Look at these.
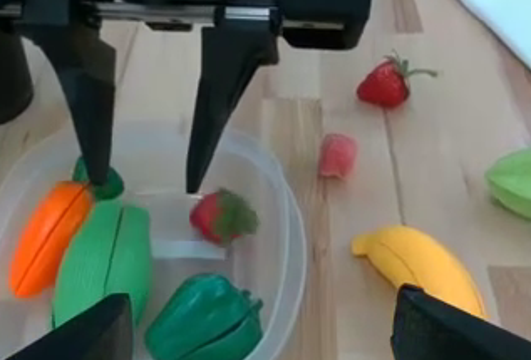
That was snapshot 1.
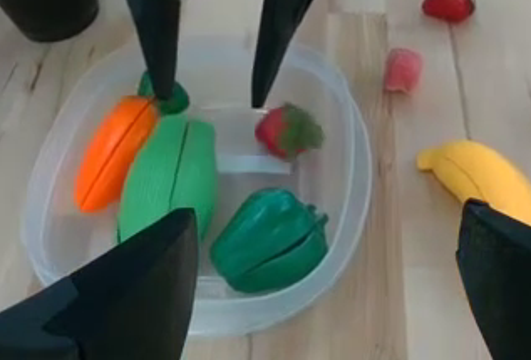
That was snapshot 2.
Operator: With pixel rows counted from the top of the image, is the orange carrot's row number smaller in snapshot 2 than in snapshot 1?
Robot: Yes.
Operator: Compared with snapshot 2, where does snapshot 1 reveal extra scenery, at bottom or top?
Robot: Top.
